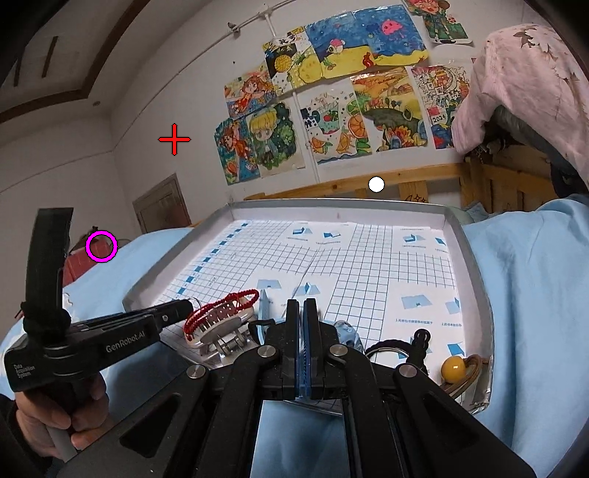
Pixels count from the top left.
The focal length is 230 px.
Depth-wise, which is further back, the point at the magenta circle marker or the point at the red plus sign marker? The point at the magenta circle marker
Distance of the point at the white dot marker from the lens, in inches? About 34.2 inches
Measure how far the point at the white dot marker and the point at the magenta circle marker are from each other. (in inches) About 87.9 inches
